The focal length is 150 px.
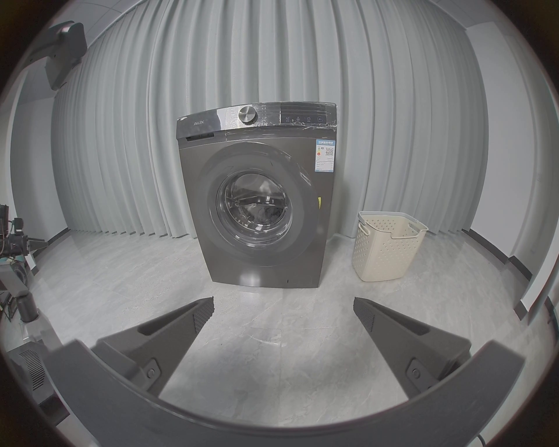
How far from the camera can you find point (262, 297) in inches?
28.57

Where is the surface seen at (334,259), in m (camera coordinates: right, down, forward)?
(0.377, 0.248, 0.991)

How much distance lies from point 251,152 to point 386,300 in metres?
0.940

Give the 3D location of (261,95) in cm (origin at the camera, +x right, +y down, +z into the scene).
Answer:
(-12.3, -85.8, 81.9)

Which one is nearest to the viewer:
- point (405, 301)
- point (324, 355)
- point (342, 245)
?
point (324, 355)

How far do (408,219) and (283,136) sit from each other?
909mm

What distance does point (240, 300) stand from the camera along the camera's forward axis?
70.7cm

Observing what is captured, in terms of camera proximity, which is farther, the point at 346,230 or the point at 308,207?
the point at 346,230

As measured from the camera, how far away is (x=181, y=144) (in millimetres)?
476

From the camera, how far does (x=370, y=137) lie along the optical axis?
0.873 meters

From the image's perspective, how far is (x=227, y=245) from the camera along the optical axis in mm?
663

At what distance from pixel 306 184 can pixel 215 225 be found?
0.398m

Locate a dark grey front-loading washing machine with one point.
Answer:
(259,197)

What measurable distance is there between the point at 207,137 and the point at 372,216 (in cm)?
95.0

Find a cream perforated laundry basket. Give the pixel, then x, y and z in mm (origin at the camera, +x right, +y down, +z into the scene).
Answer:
(387, 245), at (537, 110, 653)

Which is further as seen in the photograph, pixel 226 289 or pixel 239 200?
pixel 226 289

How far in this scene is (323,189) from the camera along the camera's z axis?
1.735 ft

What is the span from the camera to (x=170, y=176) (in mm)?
1064

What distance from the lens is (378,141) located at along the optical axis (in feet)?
2.932
